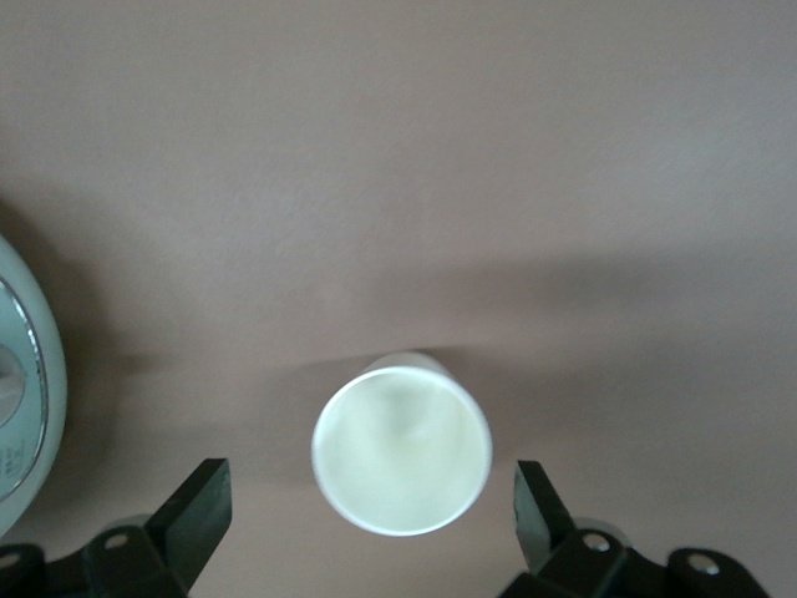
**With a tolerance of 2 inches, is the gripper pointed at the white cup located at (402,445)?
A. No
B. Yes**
B.

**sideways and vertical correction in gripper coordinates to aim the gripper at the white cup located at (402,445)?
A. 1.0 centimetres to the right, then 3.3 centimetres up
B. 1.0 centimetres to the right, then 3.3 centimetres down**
B.

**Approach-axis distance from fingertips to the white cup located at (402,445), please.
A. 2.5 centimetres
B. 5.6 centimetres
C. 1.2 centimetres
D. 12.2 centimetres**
D.

